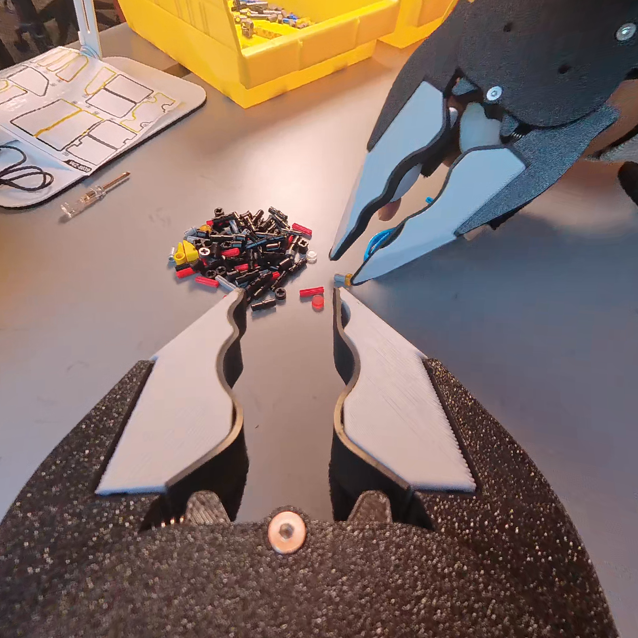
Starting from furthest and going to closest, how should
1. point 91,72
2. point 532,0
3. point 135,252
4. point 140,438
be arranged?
point 91,72 > point 135,252 > point 532,0 > point 140,438

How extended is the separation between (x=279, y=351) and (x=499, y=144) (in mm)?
153

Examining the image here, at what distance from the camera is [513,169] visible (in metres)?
0.162

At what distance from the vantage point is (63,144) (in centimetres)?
27.0

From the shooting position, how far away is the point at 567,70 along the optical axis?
5.85 inches

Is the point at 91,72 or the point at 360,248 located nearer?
the point at 360,248

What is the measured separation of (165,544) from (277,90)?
39.8 centimetres

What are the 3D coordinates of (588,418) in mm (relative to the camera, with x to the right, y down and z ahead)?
(143, 54, 186)

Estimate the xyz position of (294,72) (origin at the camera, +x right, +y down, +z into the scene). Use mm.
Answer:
(-28, -249, 334)

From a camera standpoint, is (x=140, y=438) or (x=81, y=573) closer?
(x=81, y=573)

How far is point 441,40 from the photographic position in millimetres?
165

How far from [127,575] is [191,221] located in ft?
0.796

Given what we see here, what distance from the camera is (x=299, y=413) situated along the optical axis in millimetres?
176

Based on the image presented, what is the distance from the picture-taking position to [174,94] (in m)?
0.334

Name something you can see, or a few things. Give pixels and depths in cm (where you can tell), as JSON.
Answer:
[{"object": "grey bench", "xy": [496, 358], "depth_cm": 20.1}, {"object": "clear tube", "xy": [95, 193]}]

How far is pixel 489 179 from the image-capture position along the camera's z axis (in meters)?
0.167

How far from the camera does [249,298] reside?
0.208 metres

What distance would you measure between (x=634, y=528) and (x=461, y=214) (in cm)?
16.8
